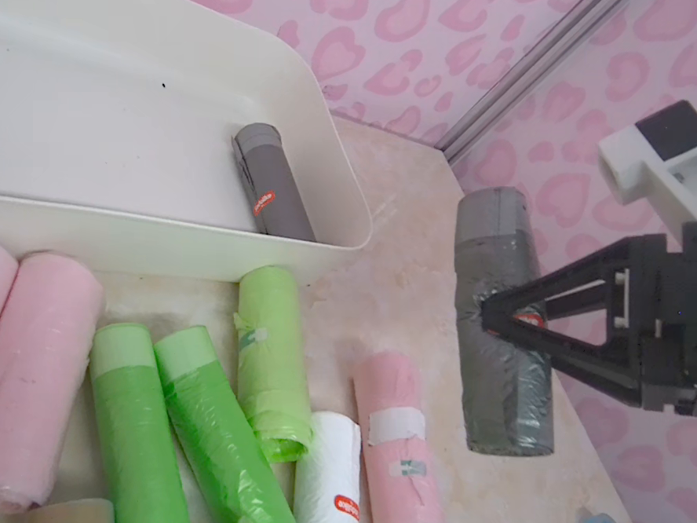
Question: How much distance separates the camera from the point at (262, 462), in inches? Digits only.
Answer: 12.6

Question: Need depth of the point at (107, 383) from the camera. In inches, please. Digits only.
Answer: 11.4

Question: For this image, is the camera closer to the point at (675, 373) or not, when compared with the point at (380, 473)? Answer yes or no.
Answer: Yes

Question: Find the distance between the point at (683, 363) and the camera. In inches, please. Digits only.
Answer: 9.2

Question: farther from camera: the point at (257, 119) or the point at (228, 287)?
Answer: point at (257, 119)

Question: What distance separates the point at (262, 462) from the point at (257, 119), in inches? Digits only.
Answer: 14.7

